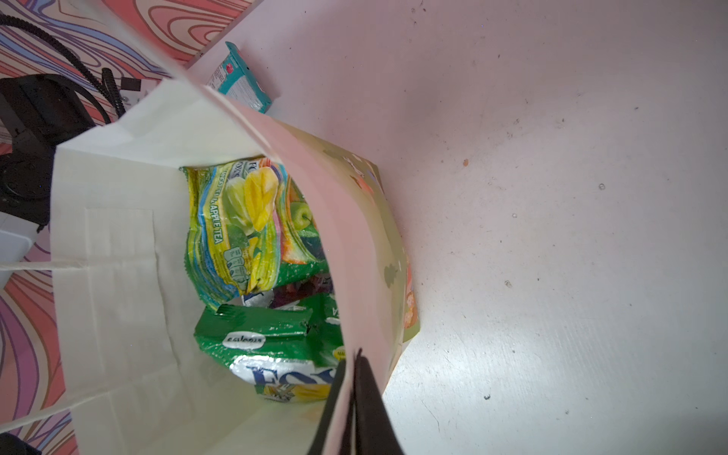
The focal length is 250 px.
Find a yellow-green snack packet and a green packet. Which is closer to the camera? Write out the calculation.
Yellow-green snack packet: at (254, 242), depth ≈ 20.1 cm
Green packet: at (276, 346), depth ≈ 16.7 cm
Comparison: 16.7 < 20.1
Closer: green packet
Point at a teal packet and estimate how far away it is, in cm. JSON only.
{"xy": [233, 81], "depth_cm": 42.5}
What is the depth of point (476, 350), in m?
0.297
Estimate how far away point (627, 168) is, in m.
0.249
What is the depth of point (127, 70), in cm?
53.6
